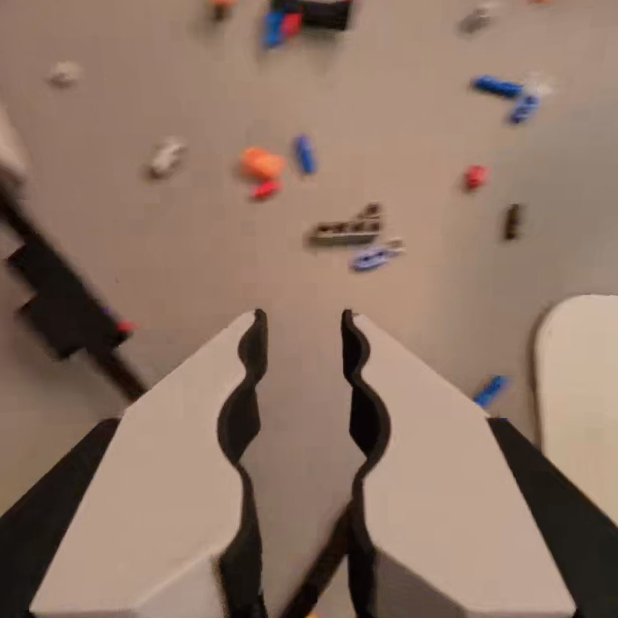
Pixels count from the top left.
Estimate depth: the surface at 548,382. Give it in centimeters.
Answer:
22.8 centimeters from the camera.
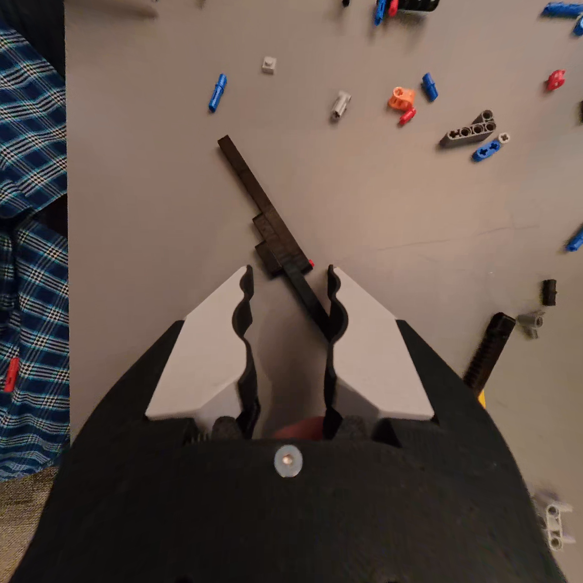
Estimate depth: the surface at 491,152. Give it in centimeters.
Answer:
15.5 centimeters from the camera.
